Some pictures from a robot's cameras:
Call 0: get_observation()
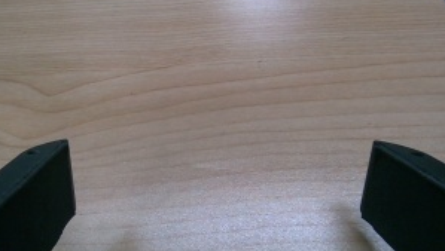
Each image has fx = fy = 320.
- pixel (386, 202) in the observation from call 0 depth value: 9 cm
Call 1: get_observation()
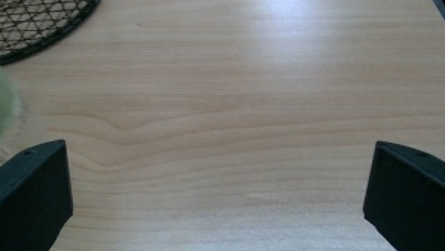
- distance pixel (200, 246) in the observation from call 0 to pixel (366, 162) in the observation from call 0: 7 cm
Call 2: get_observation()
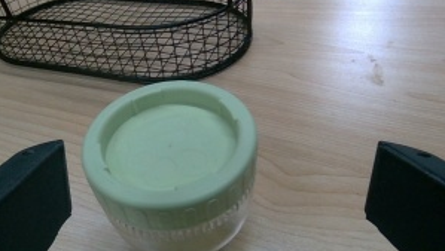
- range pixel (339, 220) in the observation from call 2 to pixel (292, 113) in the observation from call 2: 9 cm
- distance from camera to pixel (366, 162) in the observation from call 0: 12 cm
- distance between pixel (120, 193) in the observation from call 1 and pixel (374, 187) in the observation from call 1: 11 cm
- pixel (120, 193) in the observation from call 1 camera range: 15 cm
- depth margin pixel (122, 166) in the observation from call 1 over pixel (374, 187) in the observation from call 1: 7 cm
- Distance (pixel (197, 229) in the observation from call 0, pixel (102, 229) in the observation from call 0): 3 cm
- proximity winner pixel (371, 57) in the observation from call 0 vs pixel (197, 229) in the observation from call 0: pixel (197, 229) in the observation from call 0
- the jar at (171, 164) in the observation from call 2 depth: 14 cm
